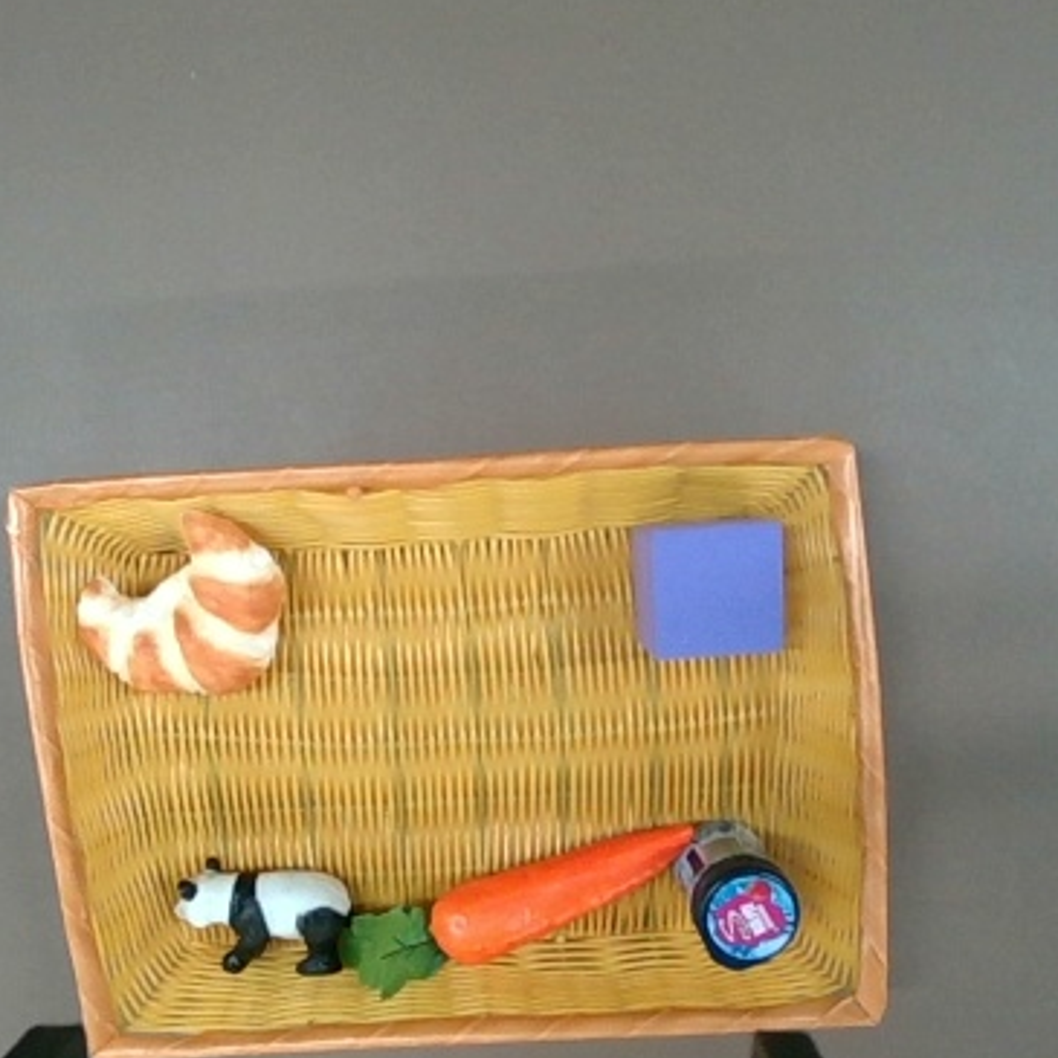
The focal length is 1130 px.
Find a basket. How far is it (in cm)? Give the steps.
Location: (465, 717)
Opposite edges: (42, 778), (878, 727)
Apparent span = sqrt((878 - 42)^2 + (778 - 727)^2) = 838 px
Actual span ≈ 40.0 cm
Distance from the camera = focal length * actual span / apparent span = 1130 * 40.0 / 838 = 53.9 cm
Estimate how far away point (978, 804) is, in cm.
60.3
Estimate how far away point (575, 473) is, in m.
0.52
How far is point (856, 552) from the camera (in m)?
0.52
